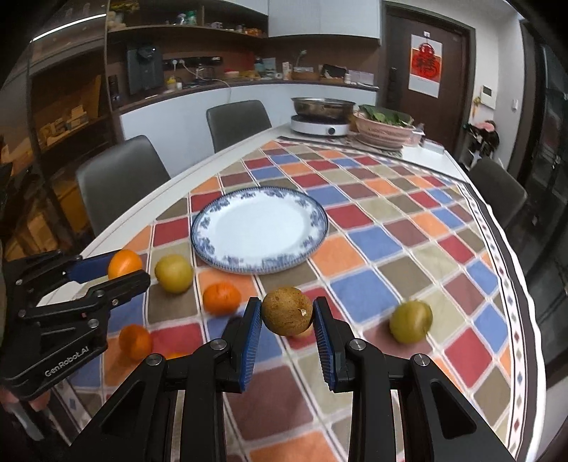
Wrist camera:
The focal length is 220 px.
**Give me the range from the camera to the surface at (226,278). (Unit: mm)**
274

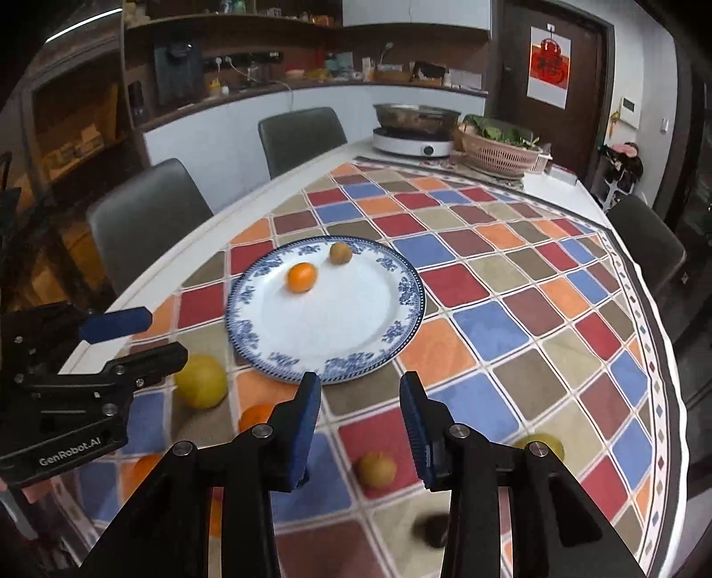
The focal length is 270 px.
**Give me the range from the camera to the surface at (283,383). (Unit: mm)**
234

